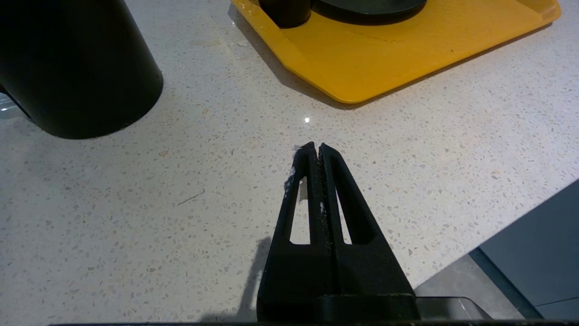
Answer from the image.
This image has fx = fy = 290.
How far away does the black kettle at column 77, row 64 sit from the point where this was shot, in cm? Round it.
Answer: 24 cm
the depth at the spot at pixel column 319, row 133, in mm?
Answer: 300 mm
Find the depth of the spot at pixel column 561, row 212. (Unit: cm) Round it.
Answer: 71 cm
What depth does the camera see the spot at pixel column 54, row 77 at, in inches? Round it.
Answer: 10 in
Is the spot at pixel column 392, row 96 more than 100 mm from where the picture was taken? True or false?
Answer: true
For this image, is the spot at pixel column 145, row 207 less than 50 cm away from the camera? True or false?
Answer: true
